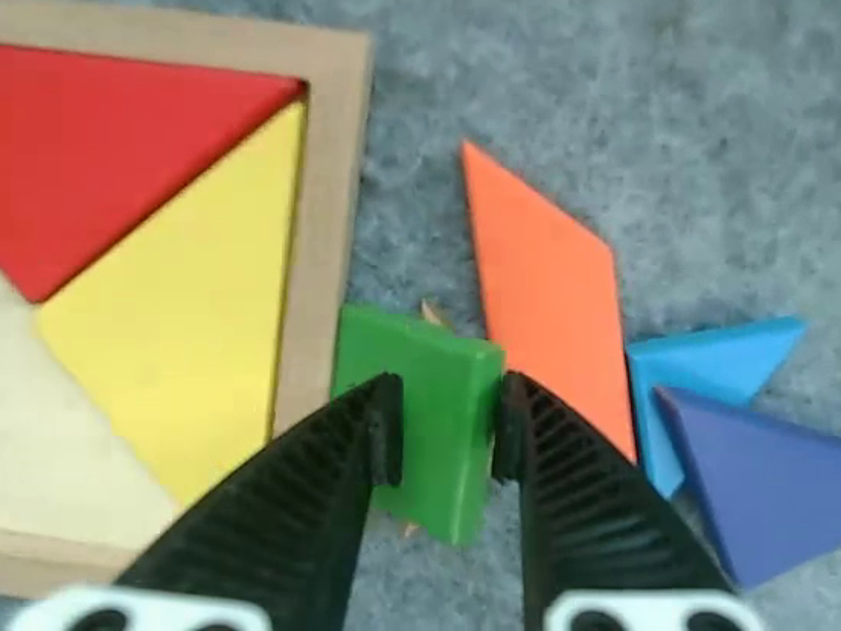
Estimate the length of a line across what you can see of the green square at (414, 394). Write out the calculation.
True size ≈ 3.7 cm
Endpoints: (399, 519), (424, 320)
Size in pixels = √((424 − 399)² + (519 − 320)²) = 201 px
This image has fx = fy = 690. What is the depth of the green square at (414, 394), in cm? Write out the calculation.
Depth = focal length × true size ÷ size in pixels = 690 × 3.7 ÷ 201 = 12.7 cm
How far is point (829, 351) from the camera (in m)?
0.140
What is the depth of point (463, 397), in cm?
11.9
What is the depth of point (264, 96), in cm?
13.0
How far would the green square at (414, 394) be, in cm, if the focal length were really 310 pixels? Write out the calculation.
Depth = focal length × true size ÷ size in pixels = 310 × 3.7 ÷ 201 = 5.7 cm
